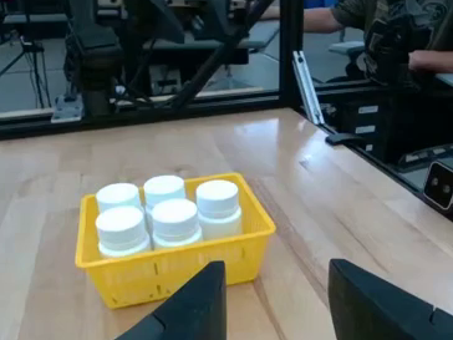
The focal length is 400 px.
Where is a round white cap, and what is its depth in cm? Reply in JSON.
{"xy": [215, 192], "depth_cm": 32.8}
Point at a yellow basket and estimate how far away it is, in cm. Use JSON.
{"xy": [136, 279], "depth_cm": 29.9}
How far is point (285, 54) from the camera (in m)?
0.747
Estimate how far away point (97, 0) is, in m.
0.412
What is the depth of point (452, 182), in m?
0.414
